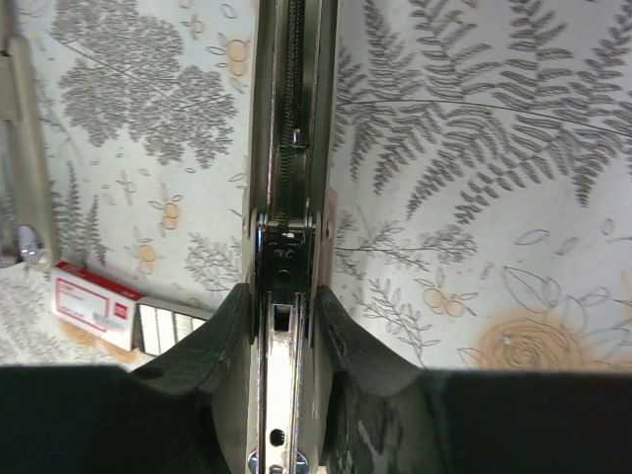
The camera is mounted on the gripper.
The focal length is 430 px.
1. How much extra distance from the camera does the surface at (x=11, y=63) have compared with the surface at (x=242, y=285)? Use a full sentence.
The distance from the camera to the surface at (x=11, y=63) exceeds that to the surface at (x=242, y=285) by 103 mm.
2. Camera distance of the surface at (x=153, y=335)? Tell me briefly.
The surface at (x=153, y=335) sits 263 mm from the camera.
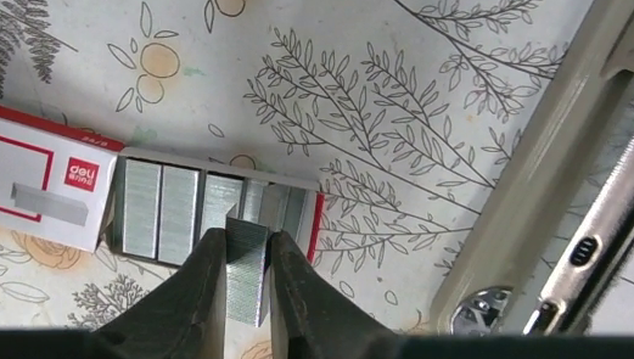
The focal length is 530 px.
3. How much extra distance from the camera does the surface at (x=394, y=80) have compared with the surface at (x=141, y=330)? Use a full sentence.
The distance from the camera to the surface at (x=394, y=80) exceeds that to the surface at (x=141, y=330) by 85 mm.
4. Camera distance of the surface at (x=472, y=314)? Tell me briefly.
The surface at (x=472, y=314) sits 177 mm from the camera.
